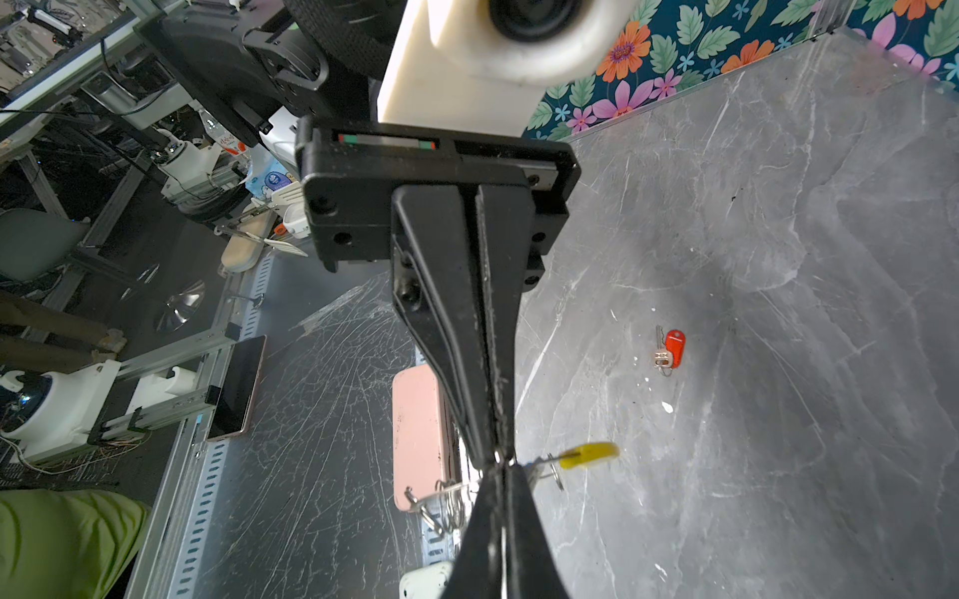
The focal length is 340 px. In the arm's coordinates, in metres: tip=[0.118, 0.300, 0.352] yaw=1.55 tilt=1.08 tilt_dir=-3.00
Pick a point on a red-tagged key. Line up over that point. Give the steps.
Red-tagged key: pixel (671, 348)
Going straight down, the gripper lands at: (588, 515)
Gap right in the picture ~ 0.126 m
Gap up in the picture ~ 0.164 m
Picture right, in the arm's axes = (cos(yaw), sin(yaw)) = (cos(1.55), sin(1.55)) = (0.021, 1.000)
Picture up, in the arm's axes = (-sin(yaw), cos(yaw)) = (-1.000, 0.021)
Move = gap right * picture right + gap up * picture up = 0.126 * (0.021, 1.000) + 0.164 * (-1.000, 0.021) = (-0.161, 0.129) m
Target = tip + move = (0.118, 0.300) + (-0.161, 0.129) = (-0.043, 0.429) m
Length of the move = sqrt((-0.161)**2 + 0.129**2) = 0.206 m
Lined up before moving (within 0.02 m)? 0.206 >= 0.02, so no
